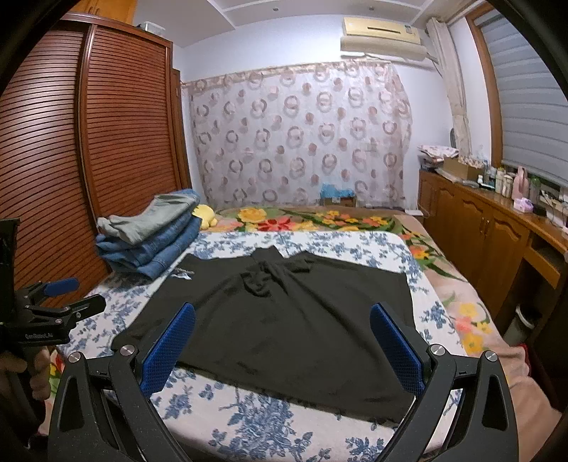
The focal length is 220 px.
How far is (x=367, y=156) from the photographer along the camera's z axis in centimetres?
189.4

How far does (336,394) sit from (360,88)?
222.8 centimetres

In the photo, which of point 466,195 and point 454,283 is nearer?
point 454,283

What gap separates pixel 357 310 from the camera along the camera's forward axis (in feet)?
0.984

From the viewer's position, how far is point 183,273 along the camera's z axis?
0.438 m

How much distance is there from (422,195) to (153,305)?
2.202 meters

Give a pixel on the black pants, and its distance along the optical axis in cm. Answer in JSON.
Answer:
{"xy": [284, 320], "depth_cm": 30.6}

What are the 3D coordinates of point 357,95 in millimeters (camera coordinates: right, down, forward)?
(669, -1357, 1669)

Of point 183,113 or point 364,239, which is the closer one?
point 364,239

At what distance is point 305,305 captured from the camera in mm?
327

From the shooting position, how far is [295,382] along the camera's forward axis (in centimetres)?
21.7

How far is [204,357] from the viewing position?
251 millimetres

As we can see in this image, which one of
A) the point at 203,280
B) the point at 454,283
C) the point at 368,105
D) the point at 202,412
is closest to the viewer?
the point at 202,412

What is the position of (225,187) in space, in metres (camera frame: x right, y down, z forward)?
(-0.600, -0.603, 2.292)

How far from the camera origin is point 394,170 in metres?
1.866

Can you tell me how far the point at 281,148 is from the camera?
203.2 centimetres

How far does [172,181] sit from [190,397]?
54.30 inches

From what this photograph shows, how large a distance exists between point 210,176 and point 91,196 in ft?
5.732
